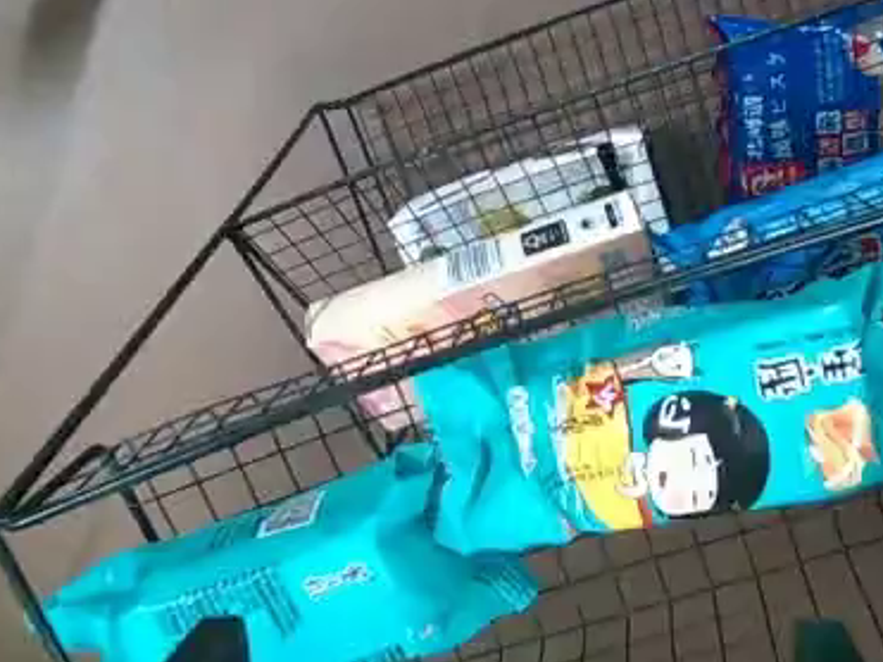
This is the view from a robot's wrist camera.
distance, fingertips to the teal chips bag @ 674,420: 7 centimeters
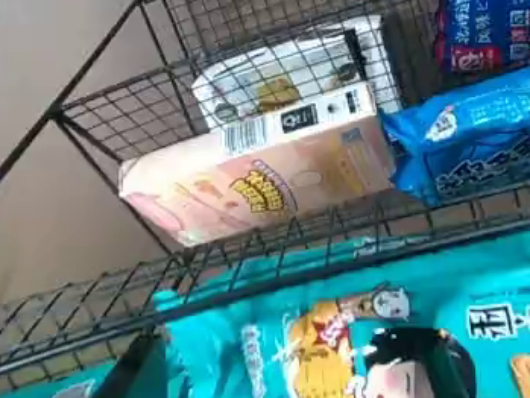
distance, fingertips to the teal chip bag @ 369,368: 2 centimeters
